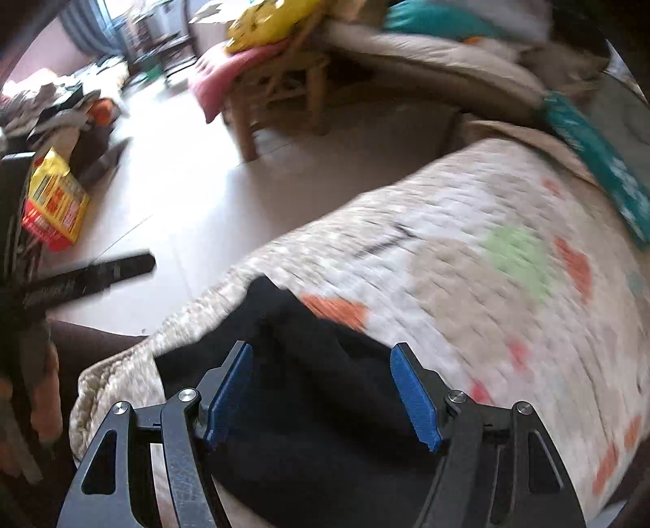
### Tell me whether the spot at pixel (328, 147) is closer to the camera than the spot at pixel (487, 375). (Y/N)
N

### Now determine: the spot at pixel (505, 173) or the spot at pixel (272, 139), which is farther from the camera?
the spot at pixel (272, 139)

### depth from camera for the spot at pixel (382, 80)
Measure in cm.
The depth is 93.3 cm.

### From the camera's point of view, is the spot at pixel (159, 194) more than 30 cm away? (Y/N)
Y

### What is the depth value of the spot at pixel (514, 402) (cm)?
Roughly 14.6 cm.

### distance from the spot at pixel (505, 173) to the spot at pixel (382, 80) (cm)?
That's roughly 112.1 cm.

